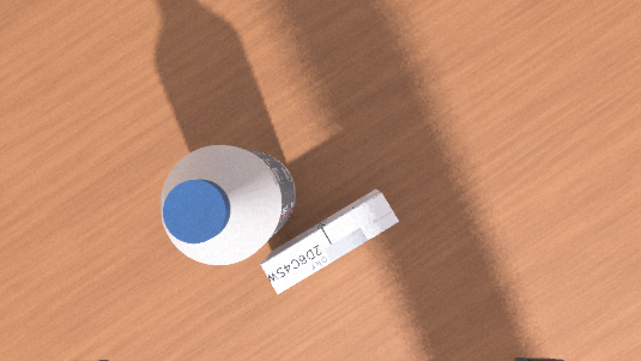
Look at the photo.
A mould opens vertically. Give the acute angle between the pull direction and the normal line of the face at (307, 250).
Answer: 0 deg
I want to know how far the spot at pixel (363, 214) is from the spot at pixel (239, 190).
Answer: 4.7 in
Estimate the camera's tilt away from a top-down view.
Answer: 2 deg
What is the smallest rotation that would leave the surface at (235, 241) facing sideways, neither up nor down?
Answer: 29 deg
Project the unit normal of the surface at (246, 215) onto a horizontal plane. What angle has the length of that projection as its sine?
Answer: 61 deg
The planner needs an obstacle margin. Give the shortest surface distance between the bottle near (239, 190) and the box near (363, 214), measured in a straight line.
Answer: 0.4 in
